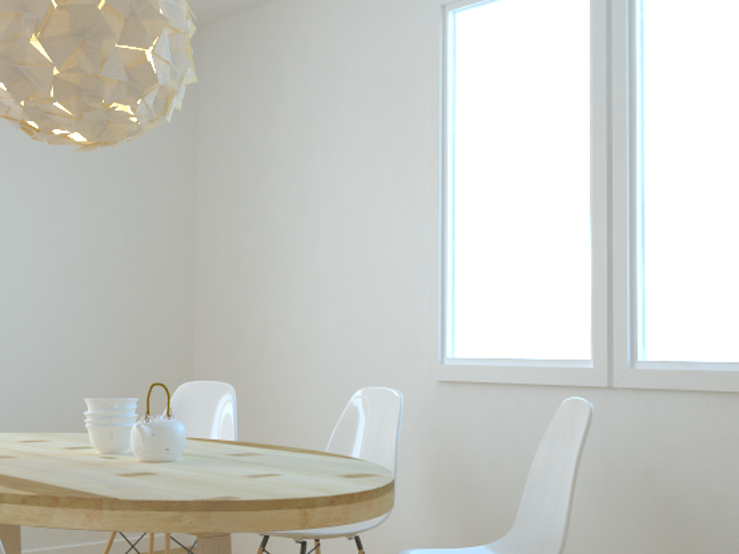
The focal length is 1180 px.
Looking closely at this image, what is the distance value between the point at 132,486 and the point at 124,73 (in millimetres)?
1137

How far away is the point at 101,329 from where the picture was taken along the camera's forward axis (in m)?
5.90

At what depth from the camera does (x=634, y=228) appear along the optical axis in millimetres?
3954

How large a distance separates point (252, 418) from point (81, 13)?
3001mm

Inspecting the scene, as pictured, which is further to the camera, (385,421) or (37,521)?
(385,421)

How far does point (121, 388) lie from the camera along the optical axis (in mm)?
5953

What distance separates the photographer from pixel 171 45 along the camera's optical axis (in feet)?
10.8

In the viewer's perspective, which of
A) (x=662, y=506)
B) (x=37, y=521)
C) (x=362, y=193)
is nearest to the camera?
(x=37, y=521)

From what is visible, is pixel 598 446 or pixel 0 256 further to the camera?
pixel 0 256

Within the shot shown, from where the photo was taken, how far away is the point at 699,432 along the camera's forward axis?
3748 millimetres

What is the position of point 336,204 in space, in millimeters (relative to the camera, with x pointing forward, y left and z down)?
(5316, 147, -326)

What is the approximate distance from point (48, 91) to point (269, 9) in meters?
2.78

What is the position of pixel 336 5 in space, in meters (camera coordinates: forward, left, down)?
(5.38, 0.15, -1.23)

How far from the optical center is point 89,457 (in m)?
3.36

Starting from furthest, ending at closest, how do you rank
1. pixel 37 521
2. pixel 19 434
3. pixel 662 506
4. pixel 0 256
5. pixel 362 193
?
pixel 0 256
pixel 362 193
pixel 19 434
pixel 662 506
pixel 37 521

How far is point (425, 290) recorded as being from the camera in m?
4.82

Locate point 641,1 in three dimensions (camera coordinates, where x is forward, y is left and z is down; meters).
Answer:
(4.02, -0.94, -0.95)

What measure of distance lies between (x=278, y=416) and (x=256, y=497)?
313cm

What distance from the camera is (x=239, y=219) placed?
594cm

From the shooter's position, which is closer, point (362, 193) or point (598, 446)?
point (598, 446)

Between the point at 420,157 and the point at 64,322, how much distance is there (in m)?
2.02

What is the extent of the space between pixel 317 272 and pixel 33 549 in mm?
1868

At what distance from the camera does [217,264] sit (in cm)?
608
